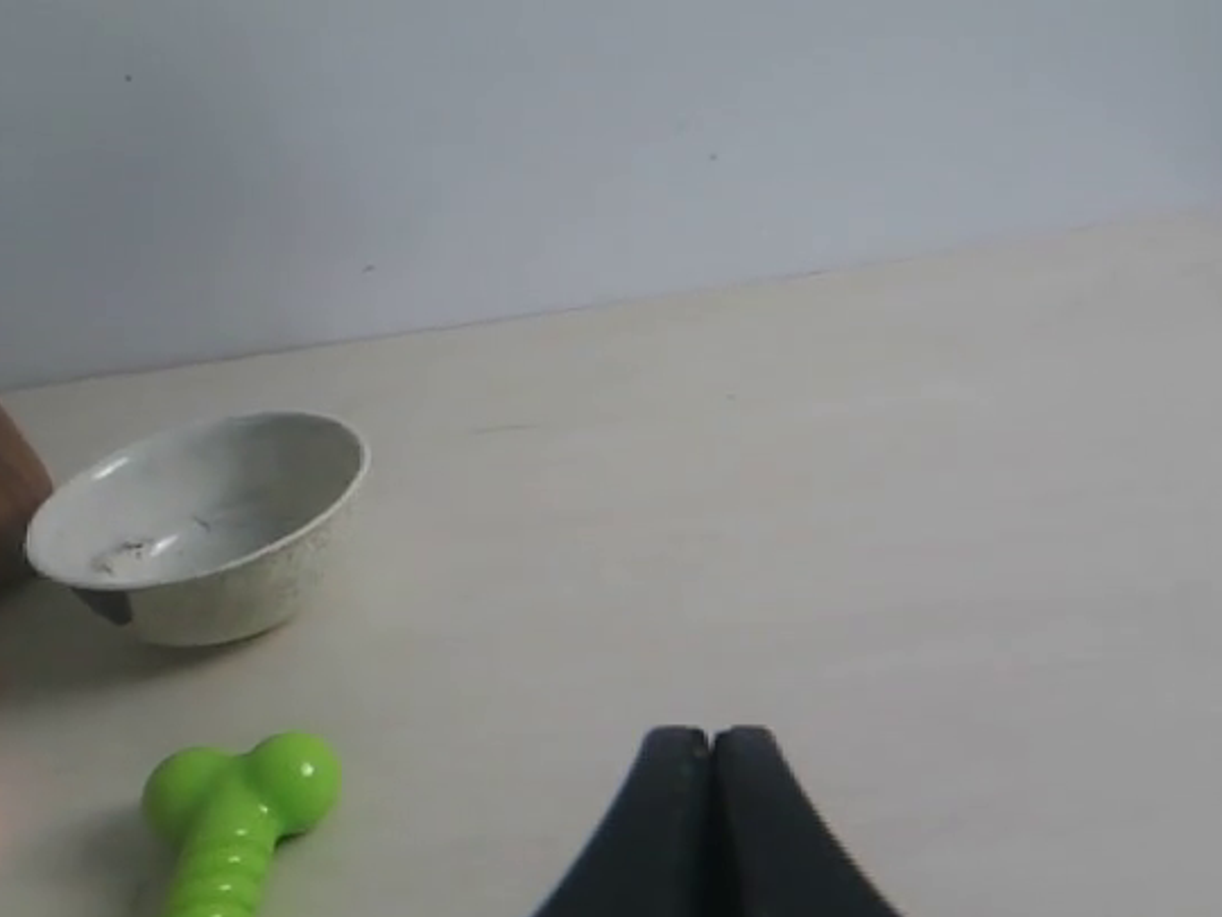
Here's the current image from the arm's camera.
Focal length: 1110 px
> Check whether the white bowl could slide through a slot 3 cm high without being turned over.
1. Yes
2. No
2
